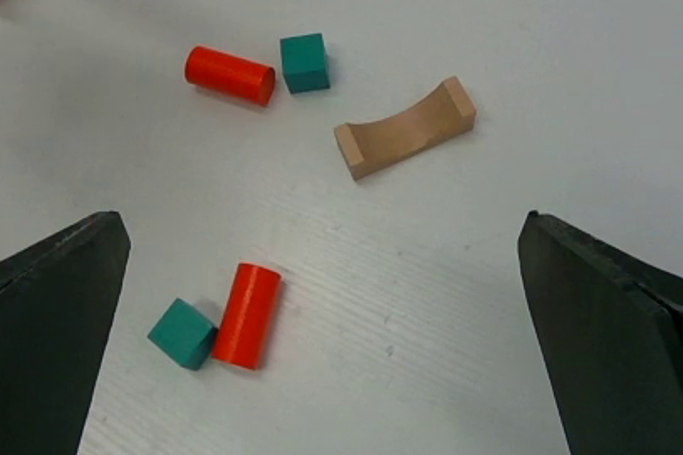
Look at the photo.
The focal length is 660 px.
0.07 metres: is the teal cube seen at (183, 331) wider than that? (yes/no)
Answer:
no
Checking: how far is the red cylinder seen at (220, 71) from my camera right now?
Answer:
0.385 metres
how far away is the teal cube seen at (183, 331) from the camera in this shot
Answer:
0.328 metres
